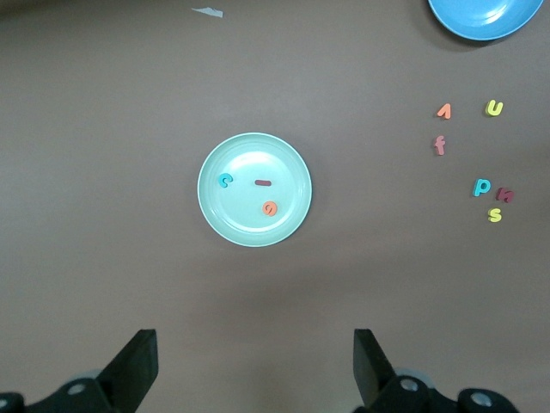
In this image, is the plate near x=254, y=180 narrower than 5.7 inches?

no

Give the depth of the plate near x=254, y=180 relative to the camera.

Roughly 58.9 centimetres.

